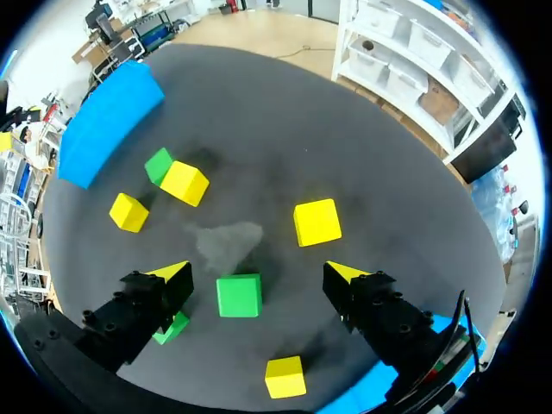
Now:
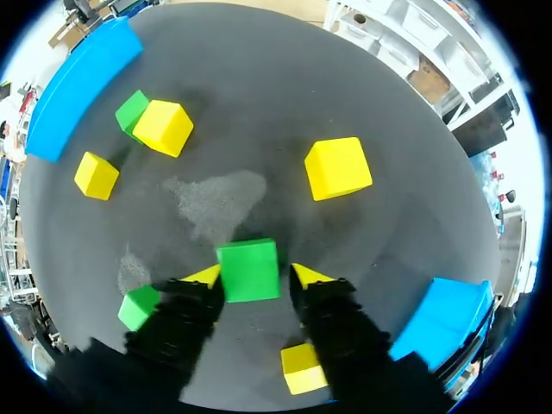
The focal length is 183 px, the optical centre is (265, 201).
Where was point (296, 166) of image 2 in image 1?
[287, 218]
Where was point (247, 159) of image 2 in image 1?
[249, 213]
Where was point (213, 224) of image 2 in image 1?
[222, 260]
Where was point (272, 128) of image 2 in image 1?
[270, 186]
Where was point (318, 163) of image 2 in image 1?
[298, 221]
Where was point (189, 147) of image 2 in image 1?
[205, 200]
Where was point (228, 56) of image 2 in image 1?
[236, 114]
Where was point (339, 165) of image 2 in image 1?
[313, 222]
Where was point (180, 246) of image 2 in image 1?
[196, 274]
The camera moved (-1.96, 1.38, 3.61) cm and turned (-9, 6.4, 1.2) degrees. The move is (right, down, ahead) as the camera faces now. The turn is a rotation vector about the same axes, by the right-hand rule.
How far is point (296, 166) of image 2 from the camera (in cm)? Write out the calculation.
Same point in image 1: (287, 218)
Lens distortion: small
Corrected for the turn = (287, 218) rotated by (9, -6.4, -1.2) degrees = (266, 189)
Disparity in x = 266 - 296 = -30 px
Pixels from centre = 266 - 265 = 1 px
Depth = (focal length * move right - pixels from centre * move ahead) / disparity = (183 * (-1.96) - 1 * 3.61) / (-30) = (-358.68 - 3.61) / (-30) = -362.29 / (-30) = 12.1 cm
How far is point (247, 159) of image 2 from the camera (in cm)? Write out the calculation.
Same point in image 1: (249, 213)
Lens distortion: small
Corrected for the turn = (249, 213) rotated by (9, -6.4, -1.2) degrees = (228, 185)
Disparity in y = 185 - 159 = 26 px
Pixels from centre = 185 - 201 = -16 px
Depth = (focal length * move down - pixels from centre * move ahead) / disparity = (183 * 1.38 - (-16) * 3.61) / 26 = (252.54 - (-57.76)) / 26 = 310.3 / 26 = 11.9 cm
